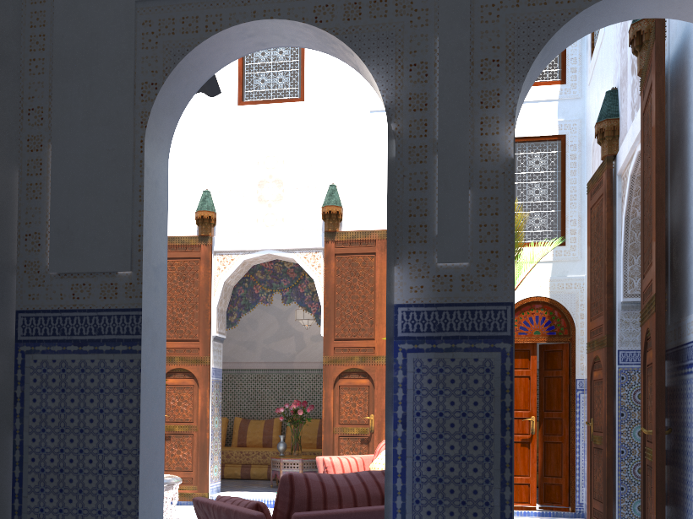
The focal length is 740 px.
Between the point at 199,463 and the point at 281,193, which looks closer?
the point at 199,463

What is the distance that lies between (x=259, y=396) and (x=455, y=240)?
748 centimetres

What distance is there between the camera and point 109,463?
80.9 inches

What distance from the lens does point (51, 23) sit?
7.73 ft

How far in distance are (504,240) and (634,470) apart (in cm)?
308

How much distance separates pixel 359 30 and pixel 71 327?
1.16m

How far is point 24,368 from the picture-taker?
2.16m

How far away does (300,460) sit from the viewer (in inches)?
288

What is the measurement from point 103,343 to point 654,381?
7.02ft

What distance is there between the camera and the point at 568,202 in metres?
6.56

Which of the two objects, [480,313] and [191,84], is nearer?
[480,313]

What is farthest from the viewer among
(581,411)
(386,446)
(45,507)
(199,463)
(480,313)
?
(199,463)

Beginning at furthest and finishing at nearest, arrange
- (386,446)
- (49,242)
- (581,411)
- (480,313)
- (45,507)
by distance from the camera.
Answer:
(581,411) > (49,242) > (45,507) > (480,313) > (386,446)

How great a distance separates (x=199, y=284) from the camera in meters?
7.01

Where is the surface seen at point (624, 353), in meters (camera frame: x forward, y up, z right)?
(4.54, -0.58, 1.72)

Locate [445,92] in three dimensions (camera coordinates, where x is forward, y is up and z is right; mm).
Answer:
(2067, 435, 264)

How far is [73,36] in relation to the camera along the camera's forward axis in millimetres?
2324

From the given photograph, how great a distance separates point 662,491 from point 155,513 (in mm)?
2017

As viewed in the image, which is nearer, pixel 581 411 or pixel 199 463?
pixel 581 411

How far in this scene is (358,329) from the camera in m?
6.63

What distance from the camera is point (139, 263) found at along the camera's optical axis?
7.07ft

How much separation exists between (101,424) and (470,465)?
41.3 inches

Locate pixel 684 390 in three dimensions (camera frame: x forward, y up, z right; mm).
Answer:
(2956, -528, 1381)
